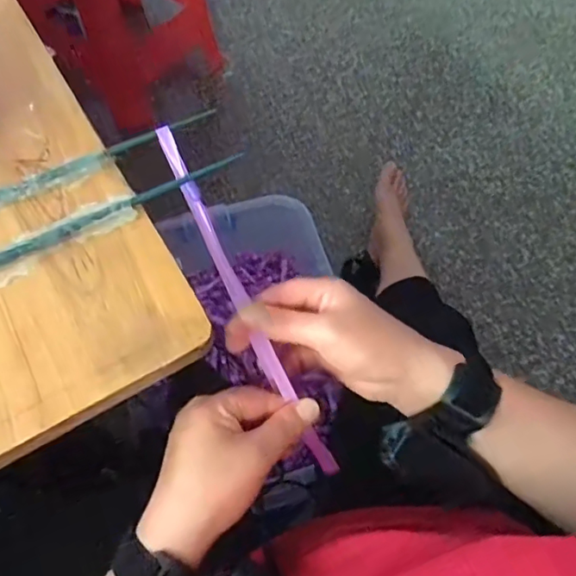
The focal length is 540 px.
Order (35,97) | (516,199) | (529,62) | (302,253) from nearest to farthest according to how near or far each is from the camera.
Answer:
1. (35,97)
2. (302,253)
3. (516,199)
4. (529,62)

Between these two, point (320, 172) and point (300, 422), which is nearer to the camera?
point (300, 422)

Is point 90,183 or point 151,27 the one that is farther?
point 151,27

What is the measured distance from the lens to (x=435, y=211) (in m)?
1.24

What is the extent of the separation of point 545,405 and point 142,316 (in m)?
0.27

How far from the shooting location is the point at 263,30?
1.55 meters

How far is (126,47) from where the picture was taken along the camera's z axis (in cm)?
136.8

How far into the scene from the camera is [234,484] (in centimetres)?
32.4

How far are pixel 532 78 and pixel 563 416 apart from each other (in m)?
1.36

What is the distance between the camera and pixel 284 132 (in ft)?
4.47

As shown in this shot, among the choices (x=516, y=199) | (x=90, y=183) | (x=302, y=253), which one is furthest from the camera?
(x=516, y=199)

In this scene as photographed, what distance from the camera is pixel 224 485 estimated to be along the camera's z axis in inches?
12.66

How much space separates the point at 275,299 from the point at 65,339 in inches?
5.59

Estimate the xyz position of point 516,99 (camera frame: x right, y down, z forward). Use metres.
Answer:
(0.601, -0.495, 1.411)

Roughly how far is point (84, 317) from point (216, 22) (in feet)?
4.72

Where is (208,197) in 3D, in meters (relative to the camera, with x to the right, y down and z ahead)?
(-0.184, -0.210, 1.243)

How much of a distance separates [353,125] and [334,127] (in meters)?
0.05

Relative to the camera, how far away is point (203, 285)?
3.017ft

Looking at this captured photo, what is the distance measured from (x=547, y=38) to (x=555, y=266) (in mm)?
788

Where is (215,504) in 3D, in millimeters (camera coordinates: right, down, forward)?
(-43, 128, 316)

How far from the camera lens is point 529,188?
49.94 inches

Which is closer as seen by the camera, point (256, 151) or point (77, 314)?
point (77, 314)

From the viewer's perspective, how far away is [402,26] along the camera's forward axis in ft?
5.20
